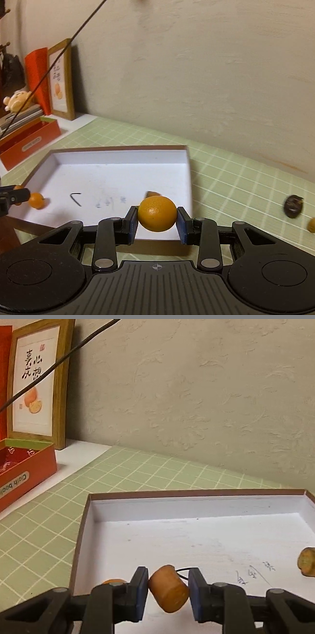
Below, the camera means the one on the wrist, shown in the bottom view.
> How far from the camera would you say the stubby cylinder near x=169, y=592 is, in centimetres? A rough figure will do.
Its depth is about 12 cm.
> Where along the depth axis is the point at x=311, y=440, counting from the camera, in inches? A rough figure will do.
17 in from the camera.
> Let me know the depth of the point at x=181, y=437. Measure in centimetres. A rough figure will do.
Roughly 55 cm from the viewpoint.
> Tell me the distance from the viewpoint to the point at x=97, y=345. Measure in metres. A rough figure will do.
0.55 m or so.
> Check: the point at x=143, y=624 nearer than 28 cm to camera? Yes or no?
Yes.
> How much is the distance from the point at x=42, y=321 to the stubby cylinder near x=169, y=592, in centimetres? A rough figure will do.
I get 70 cm.
